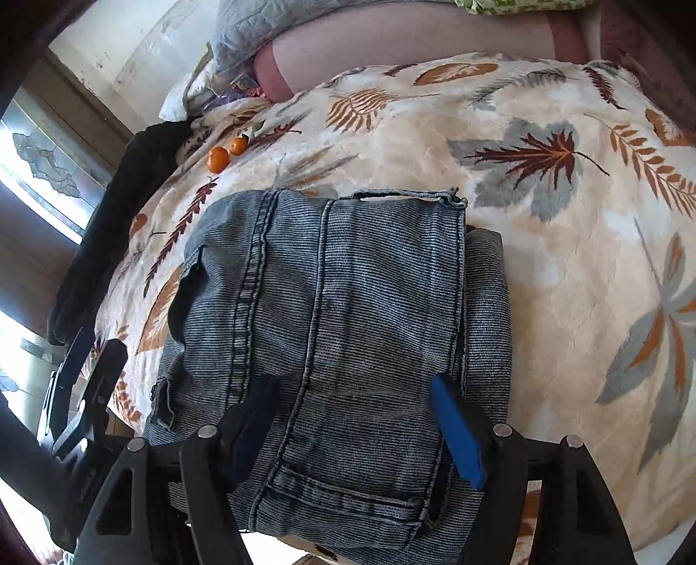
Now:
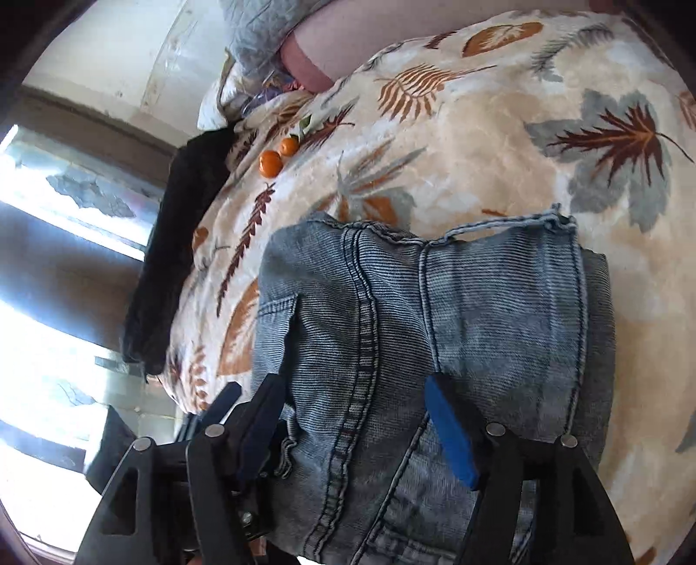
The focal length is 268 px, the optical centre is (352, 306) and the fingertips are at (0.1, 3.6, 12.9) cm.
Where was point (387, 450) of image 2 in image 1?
[279, 387]
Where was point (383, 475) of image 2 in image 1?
[278, 414]
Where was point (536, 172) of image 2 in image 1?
[449, 176]
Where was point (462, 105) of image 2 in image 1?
[396, 121]
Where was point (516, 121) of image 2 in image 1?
[441, 137]
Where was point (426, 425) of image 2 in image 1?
[312, 365]
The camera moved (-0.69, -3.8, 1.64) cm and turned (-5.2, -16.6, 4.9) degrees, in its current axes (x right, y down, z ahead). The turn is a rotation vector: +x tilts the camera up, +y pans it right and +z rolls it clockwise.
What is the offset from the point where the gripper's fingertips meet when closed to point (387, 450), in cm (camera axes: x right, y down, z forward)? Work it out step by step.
Match in image 1: (279, 387)
Lens distortion: too large to triangulate
Estimated depth ≈ 11.4 cm
Right of the camera ≈ 1.7 cm
Down from the camera ≈ 6.9 cm
Offset = (right, down, depth) - fingertips = (1.7, 6.9, 11.4) - (0.1, 3.6, 12.9) = (1.6, 3.3, -1.5) cm
Between the fingers? no
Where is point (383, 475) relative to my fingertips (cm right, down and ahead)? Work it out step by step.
Match in image 1: (278, 414)
Lens distortion: too large to triangulate
Estimated depth ≈ 11.0 cm
Right of the camera ≈ 1.5 cm
Down from the camera ≈ 8.1 cm
Offset = (right, down, depth) - fingertips = (1.5, 8.1, 11.0) - (0.1, 3.6, 12.9) = (1.4, 4.5, -1.9) cm
Between the fingers? no
